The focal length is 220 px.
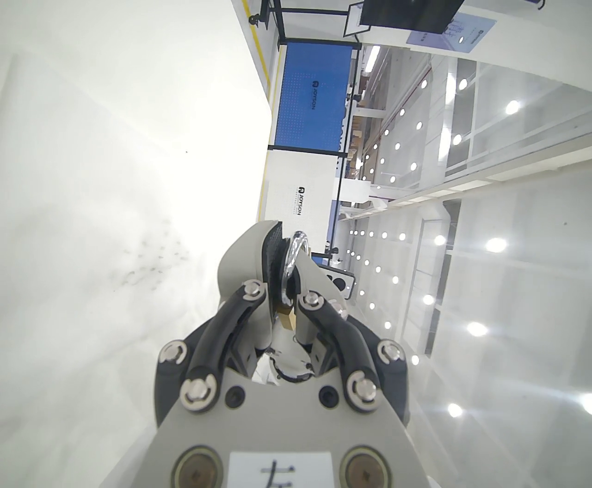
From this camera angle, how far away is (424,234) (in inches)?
215.18

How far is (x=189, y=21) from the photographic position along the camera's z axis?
21.5cm

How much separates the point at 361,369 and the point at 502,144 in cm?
538.8

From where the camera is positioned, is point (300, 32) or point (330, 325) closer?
point (330, 325)

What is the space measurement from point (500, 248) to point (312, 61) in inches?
175.62

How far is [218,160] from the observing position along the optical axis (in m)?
0.350

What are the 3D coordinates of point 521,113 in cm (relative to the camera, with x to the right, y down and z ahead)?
(382.7, -213.5, 323.7)

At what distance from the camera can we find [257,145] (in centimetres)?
54.4

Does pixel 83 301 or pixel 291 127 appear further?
pixel 291 127

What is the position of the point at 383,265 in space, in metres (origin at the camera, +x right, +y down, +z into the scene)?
(2.946, 0.650, 6.748)

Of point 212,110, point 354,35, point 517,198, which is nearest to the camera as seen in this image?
point 212,110

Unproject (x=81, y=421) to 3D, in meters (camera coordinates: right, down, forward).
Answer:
(-0.181, 0.155, 0.173)

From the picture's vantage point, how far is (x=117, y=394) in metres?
0.215

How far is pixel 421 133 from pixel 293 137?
4183mm

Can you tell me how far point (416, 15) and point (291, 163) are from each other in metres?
1.973

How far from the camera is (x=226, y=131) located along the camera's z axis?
14.08 inches

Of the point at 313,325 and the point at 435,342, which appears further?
the point at 435,342

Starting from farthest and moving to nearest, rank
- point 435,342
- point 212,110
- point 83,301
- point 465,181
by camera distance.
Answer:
point 435,342, point 465,181, point 212,110, point 83,301

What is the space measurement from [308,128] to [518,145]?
11.517 feet

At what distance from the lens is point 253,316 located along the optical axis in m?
0.089

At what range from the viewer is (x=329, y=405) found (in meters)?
0.060

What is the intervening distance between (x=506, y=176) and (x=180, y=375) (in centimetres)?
552.4

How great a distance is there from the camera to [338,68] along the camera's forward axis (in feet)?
9.517
